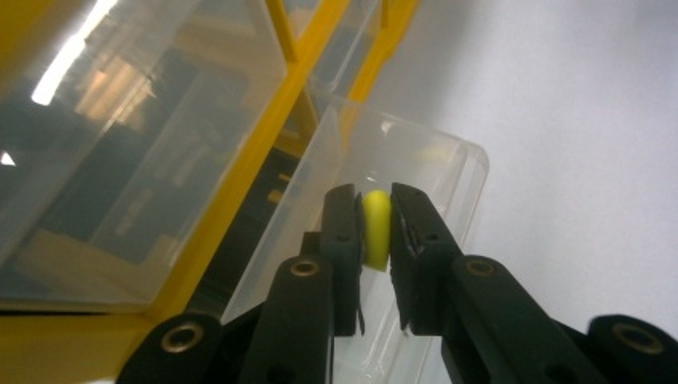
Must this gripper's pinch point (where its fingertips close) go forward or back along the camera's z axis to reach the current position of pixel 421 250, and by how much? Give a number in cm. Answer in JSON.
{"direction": "back", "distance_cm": 4.1}

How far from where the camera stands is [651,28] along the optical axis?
0.939 feet

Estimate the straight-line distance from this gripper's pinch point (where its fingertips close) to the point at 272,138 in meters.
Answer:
0.064

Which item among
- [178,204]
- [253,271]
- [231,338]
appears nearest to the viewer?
[231,338]

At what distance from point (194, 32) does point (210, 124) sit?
31 millimetres

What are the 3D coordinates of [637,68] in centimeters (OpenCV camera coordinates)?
(23.9, -9.9, 27.5)

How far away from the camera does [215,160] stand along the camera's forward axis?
13.2cm

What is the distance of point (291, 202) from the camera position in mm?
166

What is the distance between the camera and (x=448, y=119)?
10.70 inches

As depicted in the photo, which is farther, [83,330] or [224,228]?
[224,228]

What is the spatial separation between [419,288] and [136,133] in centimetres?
8.5

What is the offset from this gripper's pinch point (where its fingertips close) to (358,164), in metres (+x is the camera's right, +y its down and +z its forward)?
(0.005, -0.027, 0.144)

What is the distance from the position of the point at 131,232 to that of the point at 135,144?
0.029m

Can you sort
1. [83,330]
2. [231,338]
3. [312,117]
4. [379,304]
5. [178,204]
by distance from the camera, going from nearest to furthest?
[231,338] < [83,330] < [178,204] < [312,117] < [379,304]

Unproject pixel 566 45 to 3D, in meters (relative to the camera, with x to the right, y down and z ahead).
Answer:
(0.192, -0.122, 0.287)

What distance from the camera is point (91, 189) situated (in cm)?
8.8

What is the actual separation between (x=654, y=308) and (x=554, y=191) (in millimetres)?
91

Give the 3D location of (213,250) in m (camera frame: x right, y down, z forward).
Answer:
(-0.050, 0.024, 0.139)

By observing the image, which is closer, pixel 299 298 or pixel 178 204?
pixel 299 298

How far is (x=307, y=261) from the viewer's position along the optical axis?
0.071 m

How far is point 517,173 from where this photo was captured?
0.253m

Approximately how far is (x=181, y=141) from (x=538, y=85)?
0.276 metres

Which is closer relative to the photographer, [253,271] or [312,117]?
[253,271]

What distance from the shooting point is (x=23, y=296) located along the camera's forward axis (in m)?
0.079

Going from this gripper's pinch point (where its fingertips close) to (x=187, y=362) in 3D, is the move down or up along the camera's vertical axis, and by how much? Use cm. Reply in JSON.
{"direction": "down", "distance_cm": 1.9}

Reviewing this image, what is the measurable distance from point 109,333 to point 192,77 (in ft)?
0.260

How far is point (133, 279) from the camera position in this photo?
0.112 metres
